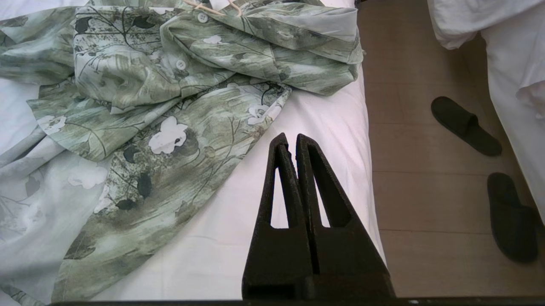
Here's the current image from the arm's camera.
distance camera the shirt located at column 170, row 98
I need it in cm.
The camera is separated from the shirt located at column 170, row 98 by 32.8 cm.
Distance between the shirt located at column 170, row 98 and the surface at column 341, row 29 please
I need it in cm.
A string stretched from the shirt located at column 170, row 98 to the surface at column 341, row 29 would measure 21.6 cm.
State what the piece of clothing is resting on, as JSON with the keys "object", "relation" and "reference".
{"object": "garment", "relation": "on", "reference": "white sheet"}
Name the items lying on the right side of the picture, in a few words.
a pair of dark slippers
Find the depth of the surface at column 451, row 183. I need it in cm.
By my estimate, the surface at column 451, row 183 is 93.3 cm from the camera.
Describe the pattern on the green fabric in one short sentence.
It has a print of white flowers, dark leaves and thin branches.
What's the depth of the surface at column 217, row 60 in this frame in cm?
Seen from the camera, the surface at column 217, row 60 lies at a depth of 32.9 cm.
